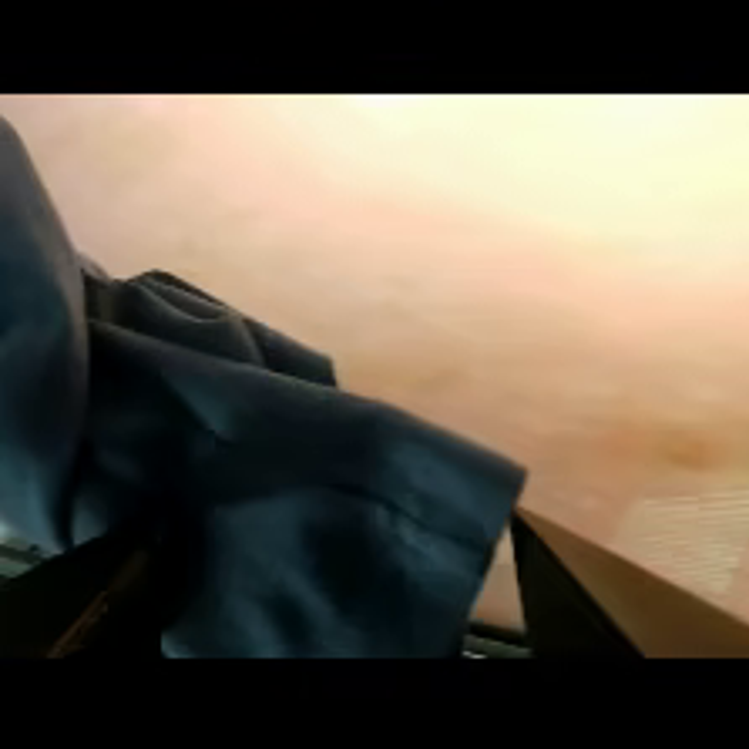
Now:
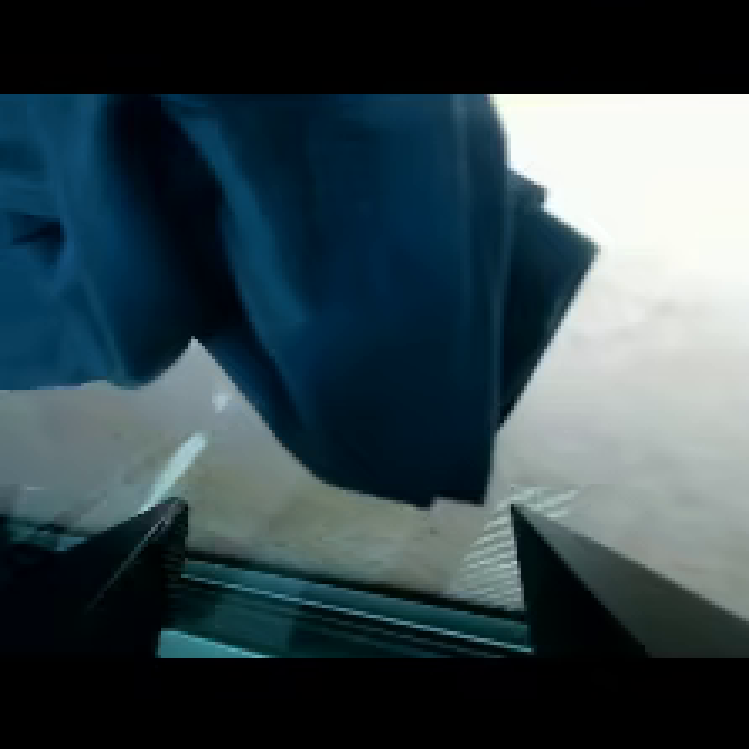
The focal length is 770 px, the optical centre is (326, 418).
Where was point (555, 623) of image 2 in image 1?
on the gripper
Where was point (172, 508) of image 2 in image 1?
on the gripper
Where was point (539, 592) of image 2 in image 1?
on the gripper
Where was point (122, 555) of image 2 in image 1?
on the gripper
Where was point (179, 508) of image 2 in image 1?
on the gripper
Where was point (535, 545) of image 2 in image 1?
on the gripper
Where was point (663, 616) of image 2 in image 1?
on the gripper
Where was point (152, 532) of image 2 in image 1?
on the gripper
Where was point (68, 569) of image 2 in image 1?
on the gripper
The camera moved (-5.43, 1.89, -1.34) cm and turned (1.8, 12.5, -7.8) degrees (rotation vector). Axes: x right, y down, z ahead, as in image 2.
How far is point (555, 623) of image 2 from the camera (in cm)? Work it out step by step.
Same point in image 1: it moves with the camera, so can't triangulate
Depth ≈ 14.1 cm
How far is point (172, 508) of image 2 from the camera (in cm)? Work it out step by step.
Same point in image 1: it moves with the camera, so can't triangulate
Depth ≈ 15.9 cm
